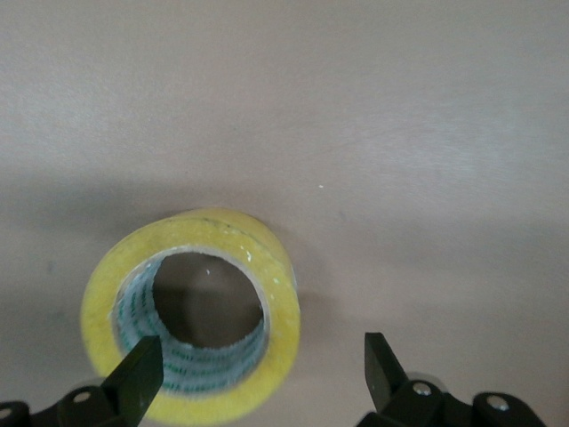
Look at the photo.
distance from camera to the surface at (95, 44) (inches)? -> 7.7
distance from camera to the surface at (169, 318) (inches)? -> 8.4
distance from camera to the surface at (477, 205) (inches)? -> 8.2
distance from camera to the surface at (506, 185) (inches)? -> 8.1
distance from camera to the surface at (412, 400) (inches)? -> 3.9
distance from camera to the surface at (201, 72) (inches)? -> 7.8
